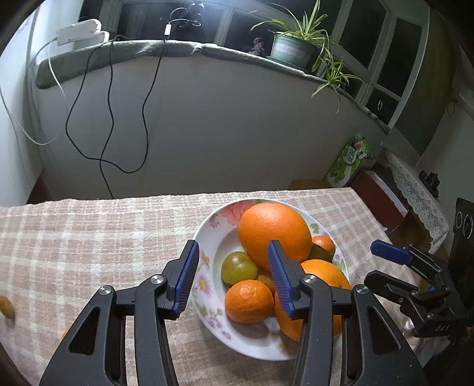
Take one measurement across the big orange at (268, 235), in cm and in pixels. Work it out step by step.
Actual size ≈ 6.4 cm
Edges: (241, 244), (306, 224)
Size in pixels = √((306 - 241)² + (244 - 224)²) = 68 px
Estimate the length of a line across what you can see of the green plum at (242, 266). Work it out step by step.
Actual size ≈ 3.1 cm
Edges: (220, 272), (254, 263)
Size in pixels = √((254 - 220)² + (272 - 263)²) = 35 px
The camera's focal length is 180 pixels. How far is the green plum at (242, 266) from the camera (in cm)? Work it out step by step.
Distance = focal length × actual size / size in pixels = 180 × 3.1 / 35 = 15.9 cm
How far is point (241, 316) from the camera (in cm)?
11.5
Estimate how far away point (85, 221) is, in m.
0.164
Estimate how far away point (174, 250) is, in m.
0.181
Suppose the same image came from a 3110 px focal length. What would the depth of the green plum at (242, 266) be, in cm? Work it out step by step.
Distance = focal length × actual size / size in pixels = 3110 × 3.1 / 35 = 275.5 cm
